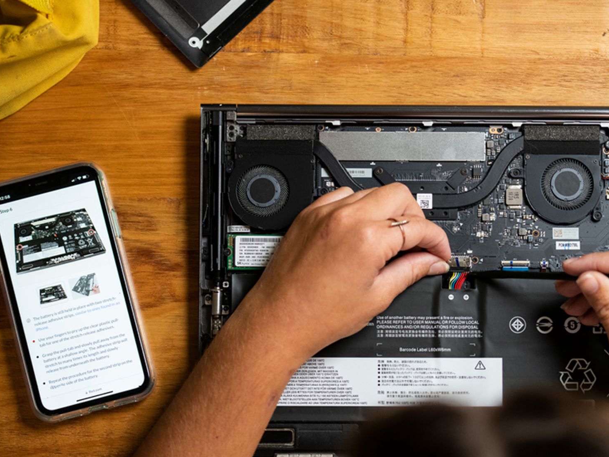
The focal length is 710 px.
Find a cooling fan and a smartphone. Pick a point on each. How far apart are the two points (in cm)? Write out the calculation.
Cooling fan: pixel (271, 182), depth ≈ 42.4 cm
Smartphone: pixel (68, 290), depth ≈ 44.3 cm
Gap in the image plane ≈ 14.4 cm
Depth gap = 44.3 - 42.4 = 1.9 cm
Distance = √(gap in the image plane² + depth gap²) = √(14.4² + 1.9²) = 14.5 cm
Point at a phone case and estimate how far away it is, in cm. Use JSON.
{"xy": [130, 292], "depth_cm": 44.3}
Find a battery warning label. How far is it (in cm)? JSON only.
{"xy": [394, 382], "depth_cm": 41.7}
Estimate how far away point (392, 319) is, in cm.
42.0
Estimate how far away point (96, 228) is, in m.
0.45
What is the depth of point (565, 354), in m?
0.42
